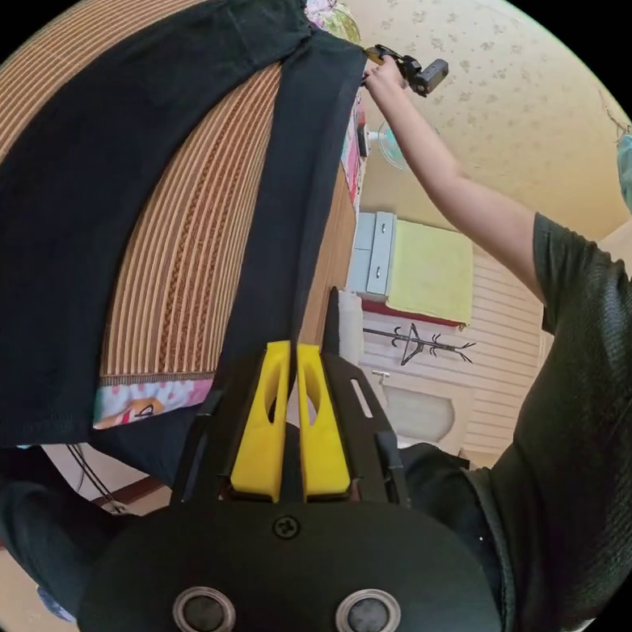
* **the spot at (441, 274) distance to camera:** 195 cm
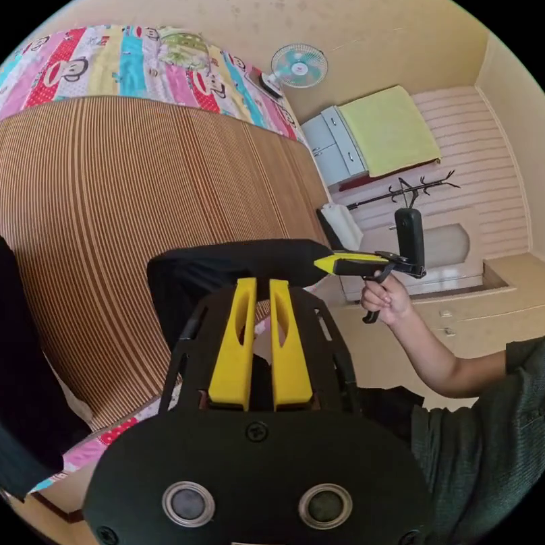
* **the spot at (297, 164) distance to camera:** 91 cm
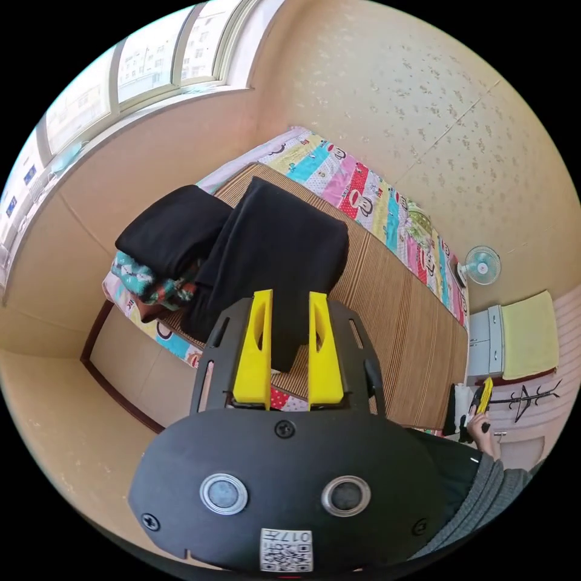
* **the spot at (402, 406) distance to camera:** 57 cm
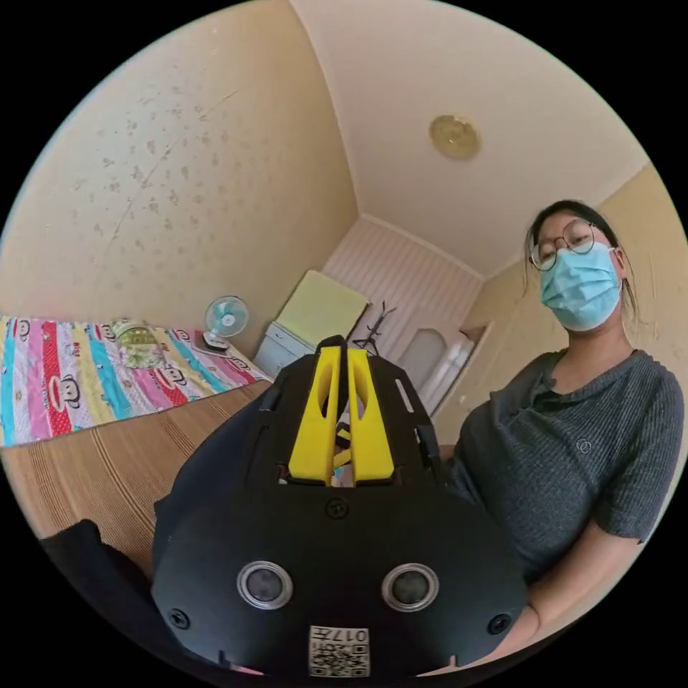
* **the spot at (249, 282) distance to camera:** 169 cm
